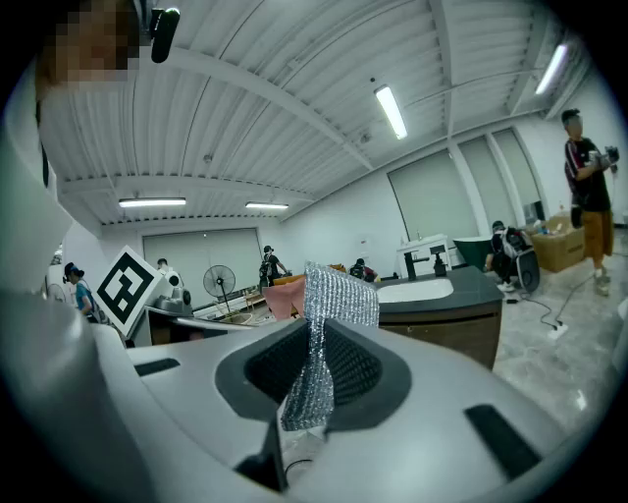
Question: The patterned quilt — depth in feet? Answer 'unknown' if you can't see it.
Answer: unknown

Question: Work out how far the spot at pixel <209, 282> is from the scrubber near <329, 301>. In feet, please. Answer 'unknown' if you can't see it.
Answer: 13.3

